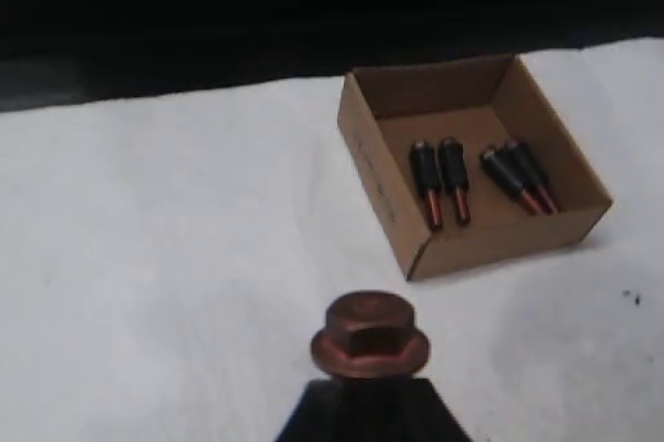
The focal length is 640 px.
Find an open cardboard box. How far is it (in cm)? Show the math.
Location: (381, 176)
Edges: (363, 181), (570, 133)
Apparent size = √((570 − 363)² + (181 − 133)²) = 212 px
True size ≈ 15.2 cm
Distance from the camera = focal length × true size / apparent size = 640 × 15.2 / 212 = 45.9 cm
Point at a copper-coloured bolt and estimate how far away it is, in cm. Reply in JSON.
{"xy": [371, 337], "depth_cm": 10.1}
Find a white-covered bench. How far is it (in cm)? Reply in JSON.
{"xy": [143, 293], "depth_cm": 38.3}
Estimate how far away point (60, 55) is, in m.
0.473
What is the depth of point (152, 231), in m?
0.407
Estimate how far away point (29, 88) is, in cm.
45.1
